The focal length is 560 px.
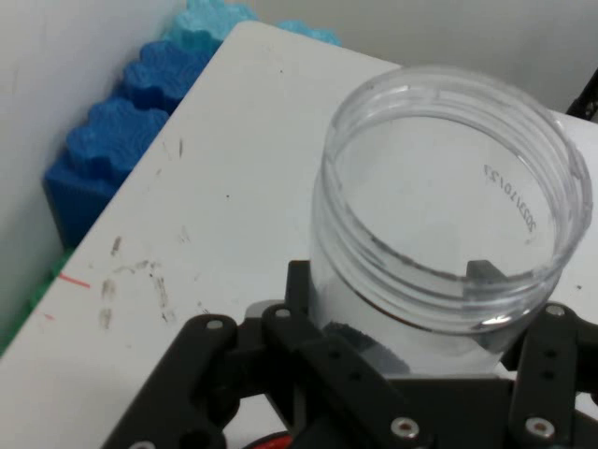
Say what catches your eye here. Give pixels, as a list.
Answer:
- jar (449, 225)

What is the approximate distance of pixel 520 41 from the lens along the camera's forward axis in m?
1.14

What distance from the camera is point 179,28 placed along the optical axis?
0.91m

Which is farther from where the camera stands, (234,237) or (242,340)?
(234,237)

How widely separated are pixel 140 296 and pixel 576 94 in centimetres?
104.6

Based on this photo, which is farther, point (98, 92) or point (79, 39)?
point (98, 92)

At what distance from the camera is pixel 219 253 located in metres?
0.59

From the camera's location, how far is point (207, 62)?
861 mm

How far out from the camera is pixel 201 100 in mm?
727

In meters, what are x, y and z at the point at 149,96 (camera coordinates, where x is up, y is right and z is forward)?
(0.180, -0.213, 0.803)

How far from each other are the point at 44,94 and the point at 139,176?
160mm

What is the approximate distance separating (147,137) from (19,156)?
0.510ft

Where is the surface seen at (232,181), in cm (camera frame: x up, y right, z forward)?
(4.8, -7.8, 65.0)

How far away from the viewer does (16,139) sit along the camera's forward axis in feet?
2.13

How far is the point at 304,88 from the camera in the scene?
770 millimetres

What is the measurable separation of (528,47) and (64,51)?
88.9 cm

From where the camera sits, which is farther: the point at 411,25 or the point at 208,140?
the point at 411,25

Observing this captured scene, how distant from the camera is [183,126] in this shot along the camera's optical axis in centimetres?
69.4
